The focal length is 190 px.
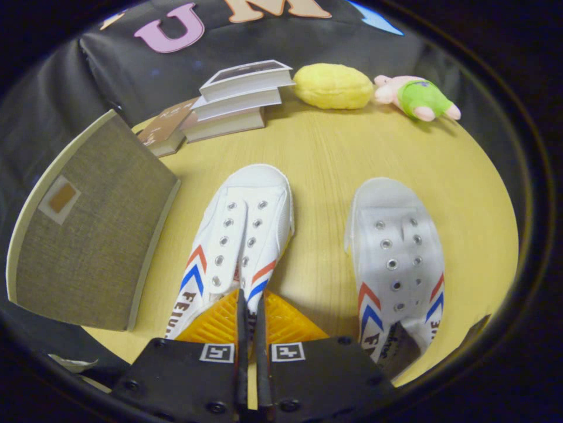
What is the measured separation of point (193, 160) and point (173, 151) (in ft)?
0.243

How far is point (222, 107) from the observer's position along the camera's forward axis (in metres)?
0.284

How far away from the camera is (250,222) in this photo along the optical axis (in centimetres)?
15.9

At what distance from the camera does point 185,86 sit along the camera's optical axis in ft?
1.878

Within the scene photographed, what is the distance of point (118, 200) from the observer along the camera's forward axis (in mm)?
159

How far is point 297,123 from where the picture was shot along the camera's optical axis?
0.307 m

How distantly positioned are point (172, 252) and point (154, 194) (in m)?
0.098

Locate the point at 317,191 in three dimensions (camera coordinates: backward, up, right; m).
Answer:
(-0.222, 0.027, 0.043)

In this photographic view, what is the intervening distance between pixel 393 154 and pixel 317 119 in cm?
15.0

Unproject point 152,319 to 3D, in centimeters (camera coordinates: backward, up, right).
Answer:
(-16.4, -15.6, -15.5)

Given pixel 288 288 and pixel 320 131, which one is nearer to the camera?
pixel 288 288

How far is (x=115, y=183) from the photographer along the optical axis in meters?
0.152

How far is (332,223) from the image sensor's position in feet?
0.643

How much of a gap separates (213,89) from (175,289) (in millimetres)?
356

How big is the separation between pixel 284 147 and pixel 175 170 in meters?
0.199

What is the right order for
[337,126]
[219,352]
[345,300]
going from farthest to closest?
[337,126] → [345,300] → [219,352]

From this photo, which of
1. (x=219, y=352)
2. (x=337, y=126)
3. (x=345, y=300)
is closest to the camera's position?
(x=219, y=352)

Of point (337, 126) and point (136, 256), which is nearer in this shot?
point (136, 256)

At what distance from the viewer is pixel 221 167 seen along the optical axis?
11.04 inches

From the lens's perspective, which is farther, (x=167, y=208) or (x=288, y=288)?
(x=167, y=208)

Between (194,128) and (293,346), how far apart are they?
39.5cm

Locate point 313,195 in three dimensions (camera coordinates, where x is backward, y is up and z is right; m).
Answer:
(-0.220, 0.021, 0.037)

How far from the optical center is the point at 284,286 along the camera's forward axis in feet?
0.554
